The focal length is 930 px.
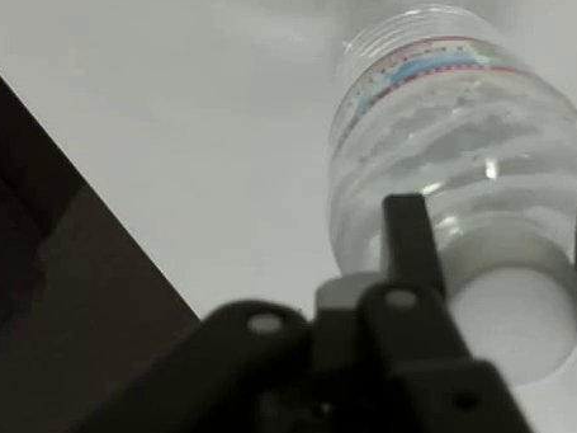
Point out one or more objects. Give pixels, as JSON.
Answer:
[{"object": "clear water bottle", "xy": [452, 128]}]

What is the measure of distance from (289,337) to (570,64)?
25.4cm

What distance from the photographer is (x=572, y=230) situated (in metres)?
0.18

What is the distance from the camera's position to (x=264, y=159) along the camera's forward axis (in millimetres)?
366

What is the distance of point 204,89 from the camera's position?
35.4 centimetres

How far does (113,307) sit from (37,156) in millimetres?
383

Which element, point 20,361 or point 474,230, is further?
point 20,361

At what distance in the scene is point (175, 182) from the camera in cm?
37.4

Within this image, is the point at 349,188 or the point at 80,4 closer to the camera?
the point at 349,188

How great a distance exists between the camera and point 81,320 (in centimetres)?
138.0

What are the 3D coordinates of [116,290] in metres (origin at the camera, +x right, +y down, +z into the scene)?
(-0.243, 0.103, 1.348)

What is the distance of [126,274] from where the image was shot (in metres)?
1.33

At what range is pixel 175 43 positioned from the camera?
1.138ft

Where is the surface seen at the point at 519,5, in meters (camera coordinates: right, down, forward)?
(0.084, -0.076, 0.329)

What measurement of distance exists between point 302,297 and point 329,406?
0.27 metres

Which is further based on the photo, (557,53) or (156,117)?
(156,117)

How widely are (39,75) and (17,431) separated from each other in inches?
48.90

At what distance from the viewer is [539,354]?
160 mm
